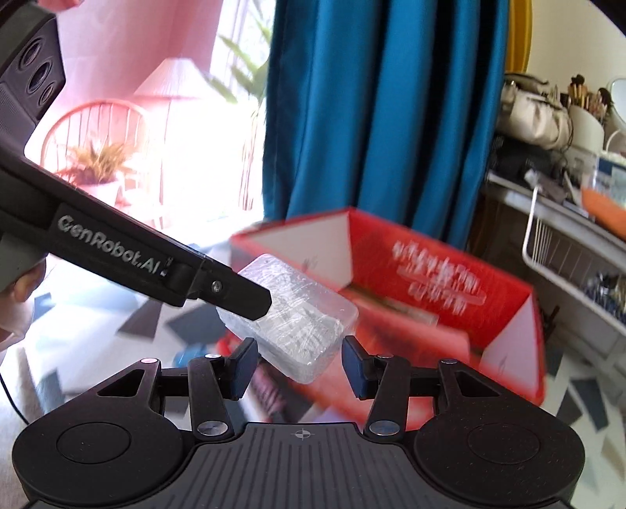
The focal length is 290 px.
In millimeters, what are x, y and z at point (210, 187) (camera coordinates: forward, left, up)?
(896, 293, 281)

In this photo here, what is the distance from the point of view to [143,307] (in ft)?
1.163

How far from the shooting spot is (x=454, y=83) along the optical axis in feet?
1.146

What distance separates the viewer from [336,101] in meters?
0.444

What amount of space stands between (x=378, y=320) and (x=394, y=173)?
364mm

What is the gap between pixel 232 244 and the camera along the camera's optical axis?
0.919 ft

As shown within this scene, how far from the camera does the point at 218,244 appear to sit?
0.557 metres

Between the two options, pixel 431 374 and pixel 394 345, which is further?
pixel 394 345

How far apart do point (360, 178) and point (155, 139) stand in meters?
0.605

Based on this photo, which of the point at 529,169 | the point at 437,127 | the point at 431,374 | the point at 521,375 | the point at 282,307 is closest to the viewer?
the point at 431,374

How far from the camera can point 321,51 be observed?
393 mm

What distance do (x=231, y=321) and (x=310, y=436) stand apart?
103 mm

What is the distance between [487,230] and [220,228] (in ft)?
2.524

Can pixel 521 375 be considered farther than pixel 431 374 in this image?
Yes

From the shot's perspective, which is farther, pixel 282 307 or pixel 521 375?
pixel 521 375

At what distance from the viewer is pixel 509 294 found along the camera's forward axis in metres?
0.305

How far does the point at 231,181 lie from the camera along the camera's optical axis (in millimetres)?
926

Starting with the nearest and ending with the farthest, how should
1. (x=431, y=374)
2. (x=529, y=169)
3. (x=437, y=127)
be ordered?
(x=431, y=374) → (x=529, y=169) → (x=437, y=127)

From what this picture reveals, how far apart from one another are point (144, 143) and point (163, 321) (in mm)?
635

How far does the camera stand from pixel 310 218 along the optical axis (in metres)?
0.374

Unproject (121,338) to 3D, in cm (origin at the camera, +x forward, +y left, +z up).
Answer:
(29.6, 21.2, -7.6)

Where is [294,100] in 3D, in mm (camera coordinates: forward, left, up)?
(524, 12, 354)

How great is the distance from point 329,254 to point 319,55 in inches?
13.75
